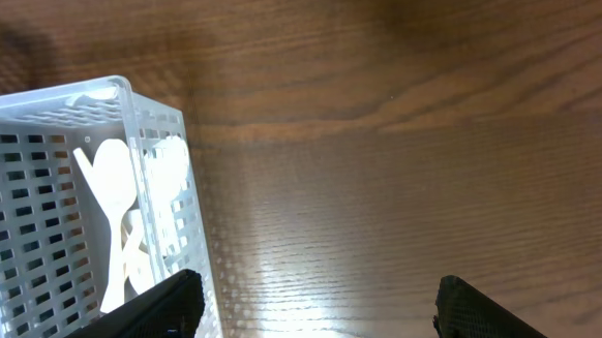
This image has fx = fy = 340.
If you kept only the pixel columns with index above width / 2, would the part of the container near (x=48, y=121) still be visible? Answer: no
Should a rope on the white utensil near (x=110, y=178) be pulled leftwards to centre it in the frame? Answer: no
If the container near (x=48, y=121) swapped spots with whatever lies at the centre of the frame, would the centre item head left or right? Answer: left
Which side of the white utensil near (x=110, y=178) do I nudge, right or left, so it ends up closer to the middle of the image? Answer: left
